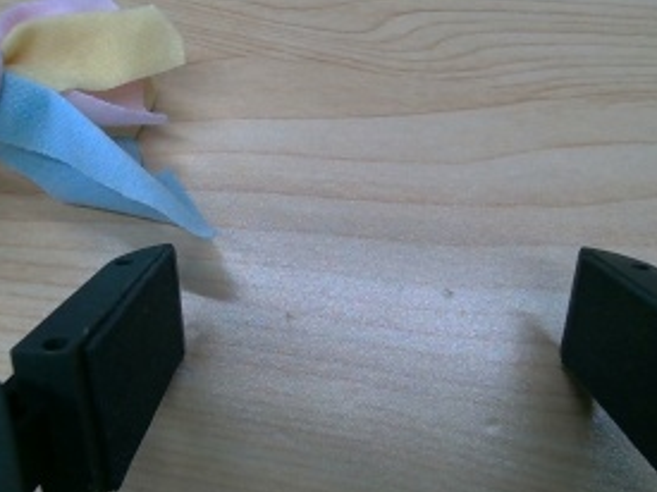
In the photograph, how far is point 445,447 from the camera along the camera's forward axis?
0.304 ft

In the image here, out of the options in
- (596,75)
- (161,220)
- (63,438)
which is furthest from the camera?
(596,75)

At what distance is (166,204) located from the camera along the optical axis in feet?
0.326

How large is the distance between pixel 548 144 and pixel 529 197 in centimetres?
1.7

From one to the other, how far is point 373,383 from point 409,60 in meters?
0.087

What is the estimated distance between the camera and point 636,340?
2.81 inches

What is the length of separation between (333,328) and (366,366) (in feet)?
0.033

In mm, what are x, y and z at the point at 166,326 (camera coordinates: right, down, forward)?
(-26, 13, 83)

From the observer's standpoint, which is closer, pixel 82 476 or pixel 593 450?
pixel 82 476

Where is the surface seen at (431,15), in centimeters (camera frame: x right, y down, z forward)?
(2.9, -6.6, 14.9)

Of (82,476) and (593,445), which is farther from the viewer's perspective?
(593,445)

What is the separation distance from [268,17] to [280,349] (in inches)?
3.84

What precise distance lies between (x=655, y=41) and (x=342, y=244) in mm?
109

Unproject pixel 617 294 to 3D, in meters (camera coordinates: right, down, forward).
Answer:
(0.043, 0.007, 0.076)

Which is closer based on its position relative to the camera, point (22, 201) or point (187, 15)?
point (22, 201)

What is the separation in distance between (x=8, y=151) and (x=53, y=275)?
0.027 metres

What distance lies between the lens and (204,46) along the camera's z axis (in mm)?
143

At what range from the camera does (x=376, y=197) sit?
0.389ft

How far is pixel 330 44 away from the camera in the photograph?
0.470 feet

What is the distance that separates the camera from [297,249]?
4.42 inches

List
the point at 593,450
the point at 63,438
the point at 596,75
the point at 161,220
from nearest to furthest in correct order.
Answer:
the point at 63,438 < the point at 593,450 < the point at 161,220 < the point at 596,75

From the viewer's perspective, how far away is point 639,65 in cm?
13.9

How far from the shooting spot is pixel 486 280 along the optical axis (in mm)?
109
